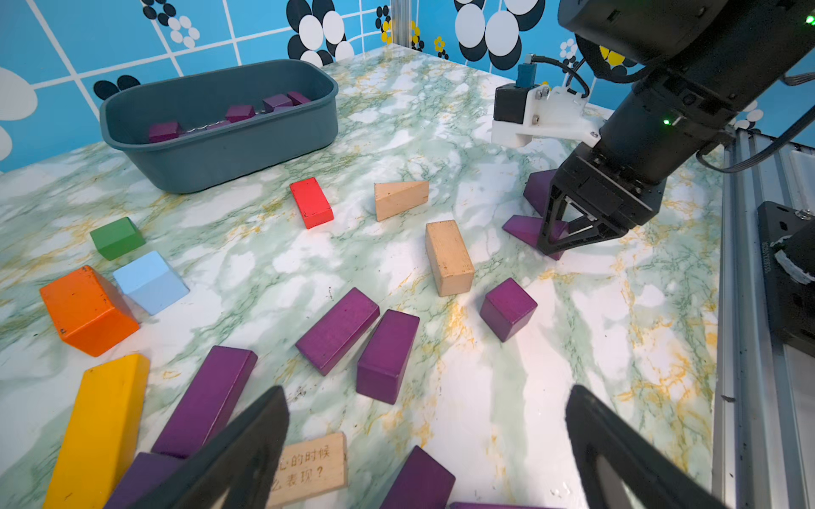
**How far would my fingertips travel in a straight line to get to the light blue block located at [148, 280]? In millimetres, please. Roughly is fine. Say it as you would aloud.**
two hundred forty-three millimetres

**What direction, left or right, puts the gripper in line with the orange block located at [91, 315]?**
left

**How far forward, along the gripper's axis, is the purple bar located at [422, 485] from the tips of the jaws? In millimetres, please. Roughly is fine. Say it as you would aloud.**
twenty-four millimetres

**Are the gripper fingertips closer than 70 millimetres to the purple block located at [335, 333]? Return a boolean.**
false

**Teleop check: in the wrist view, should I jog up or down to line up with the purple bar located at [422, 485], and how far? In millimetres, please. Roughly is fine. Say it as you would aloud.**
down by one hundred four millimetres

